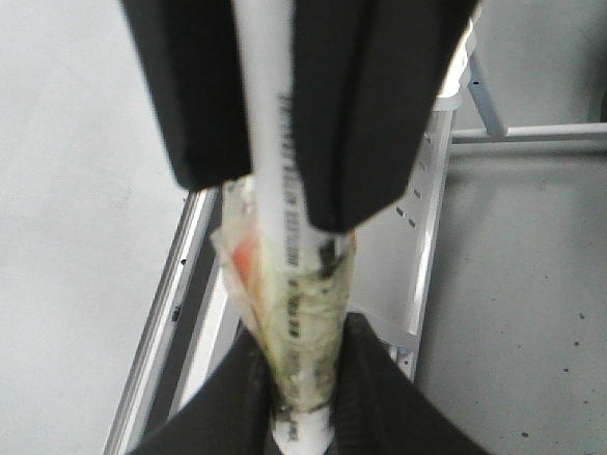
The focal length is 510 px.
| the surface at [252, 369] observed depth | 87mm. |
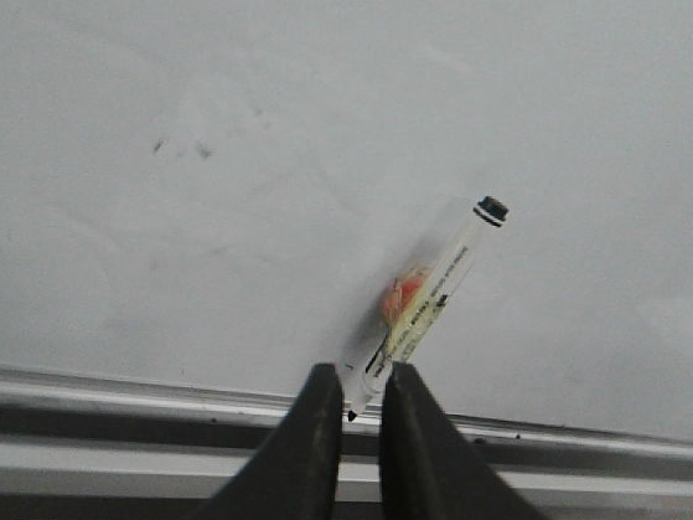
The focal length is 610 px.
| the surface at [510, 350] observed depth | 355mm. |
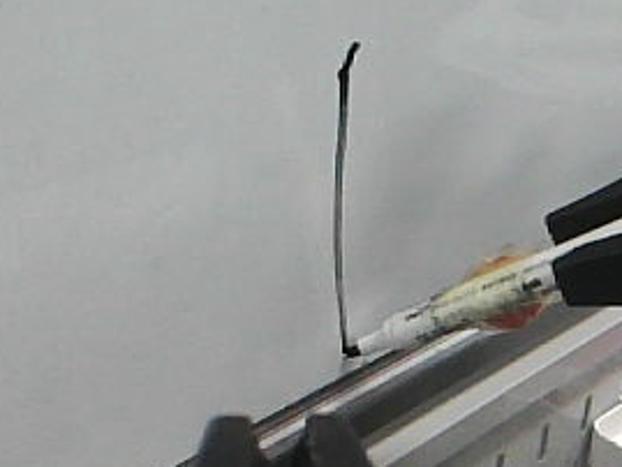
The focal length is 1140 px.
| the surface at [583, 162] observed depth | 540mm. |
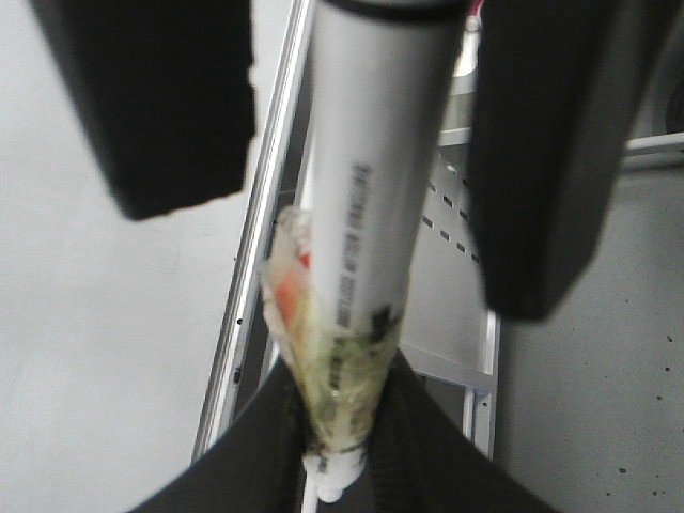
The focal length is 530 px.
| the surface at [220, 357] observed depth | 292mm. |
